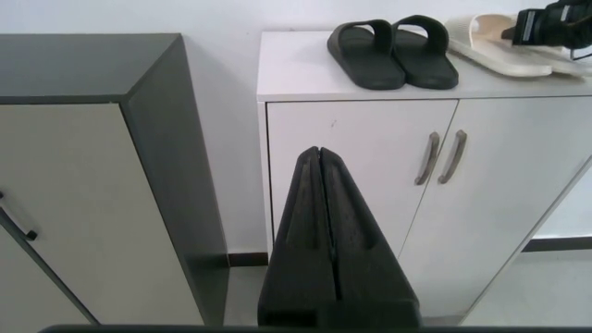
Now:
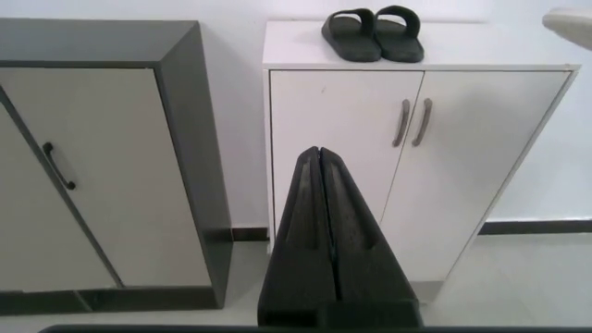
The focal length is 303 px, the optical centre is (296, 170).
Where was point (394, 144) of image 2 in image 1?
[418, 182]
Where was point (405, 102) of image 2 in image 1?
[433, 135]
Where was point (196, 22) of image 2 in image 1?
[179, 35]
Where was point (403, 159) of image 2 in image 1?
[427, 197]
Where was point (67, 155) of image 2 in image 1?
[22, 203]
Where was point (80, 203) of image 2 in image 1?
[45, 251]
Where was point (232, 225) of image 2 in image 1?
[228, 250]
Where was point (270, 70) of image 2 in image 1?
[267, 103]
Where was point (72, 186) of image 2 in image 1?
[33, 236]
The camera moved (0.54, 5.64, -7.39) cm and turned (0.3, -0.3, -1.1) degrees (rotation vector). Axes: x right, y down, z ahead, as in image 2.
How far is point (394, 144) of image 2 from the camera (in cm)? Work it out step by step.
Match in image 1: (418, 182)
Lens distortion: small
With the camera's turn undone = (418, 182) rotated by (-0.3, 0.3, 1.1) degrees = (420, 186)
Shift in y = 186 - 144 = 42 px
Pixels from centre = 186 - 170 = 16 px
Depth = (focal length × move down - pixels from centre × move ahead) / shift = (303 × 5.64 - 16 × (-7.39)) / 42 = (1708.92 - (-118.24)) / 42 = 1827.16 / 42 = 43.5 cm
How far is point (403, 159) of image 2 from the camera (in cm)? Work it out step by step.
Match in image 1: (427, 197)
Lens distortion: small
With the camera's turn undone = (427, 197) rotated by (-0.3, 0.3, 1.1) degrees = (428, 201)
Shift in y = 201 - 159 = 42 px
Pixels from centre = 201 - 170 = 31 px
Depth = (focal length × move down - pixels from centre × move ahead) / shift = (303 × 5.64 - 31 × (-7.39)) / 42 = (1708.92 - (-229.09)) / 42 = 1938.01 / 42 = 46.1 cm
